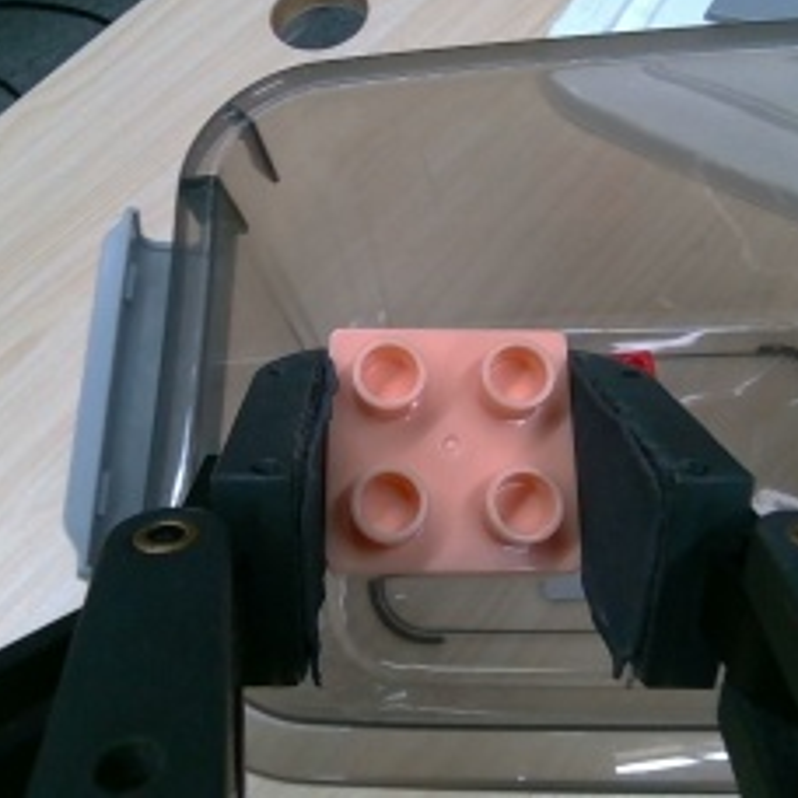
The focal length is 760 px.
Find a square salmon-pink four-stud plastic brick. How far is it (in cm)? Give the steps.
Position in the image: (449, 474)
Edges: (453, 334), (453, 572)
Size in pixels = 572 - 334 = 238 px
Physical size ≈ 3.5 cm
Depth = focal length × physical size / size in pixels = 760 × 3.5 / 238 = 11.2 cm
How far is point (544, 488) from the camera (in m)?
0.102
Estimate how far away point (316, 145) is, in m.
0.205
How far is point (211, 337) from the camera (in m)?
0.177
